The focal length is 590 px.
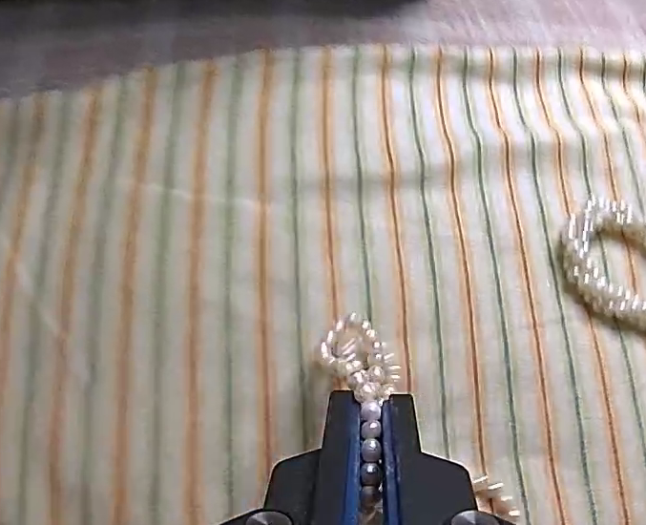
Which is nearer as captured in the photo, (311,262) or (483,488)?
(483,488)

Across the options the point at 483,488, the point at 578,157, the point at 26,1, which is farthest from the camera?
the point at 26,1

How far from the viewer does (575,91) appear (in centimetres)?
19.2

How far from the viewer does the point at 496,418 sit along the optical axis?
144 millimetres

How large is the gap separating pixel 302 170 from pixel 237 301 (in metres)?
0.044

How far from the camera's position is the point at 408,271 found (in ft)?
0.527

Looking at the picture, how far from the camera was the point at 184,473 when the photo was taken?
0.135 m

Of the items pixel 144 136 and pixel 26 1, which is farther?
pixel 26 1

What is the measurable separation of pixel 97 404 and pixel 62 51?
0.131 metres

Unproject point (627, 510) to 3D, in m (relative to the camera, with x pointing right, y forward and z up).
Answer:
(0.081, 0.133, -0.067)

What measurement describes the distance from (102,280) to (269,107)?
0.074 meters

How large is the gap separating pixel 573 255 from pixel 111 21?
0.182 meters

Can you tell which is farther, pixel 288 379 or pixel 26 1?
pixel 26 1

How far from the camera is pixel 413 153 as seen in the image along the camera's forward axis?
176mm

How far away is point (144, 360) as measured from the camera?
146mm

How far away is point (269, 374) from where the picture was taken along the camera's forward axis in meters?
0.147

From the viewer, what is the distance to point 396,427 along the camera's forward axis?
0.346ft

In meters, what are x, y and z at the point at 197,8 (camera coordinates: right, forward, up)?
(-0.048, 0.204, 0.095)

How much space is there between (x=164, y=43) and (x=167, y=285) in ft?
0.310

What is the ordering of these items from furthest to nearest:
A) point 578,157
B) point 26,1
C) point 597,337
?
point 26,1 > point 578,157 > point 597,337

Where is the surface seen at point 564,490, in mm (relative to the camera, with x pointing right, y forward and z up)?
(62, 136, -60)

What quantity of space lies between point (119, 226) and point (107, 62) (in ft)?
0.228

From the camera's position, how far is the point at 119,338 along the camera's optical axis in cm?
14.8
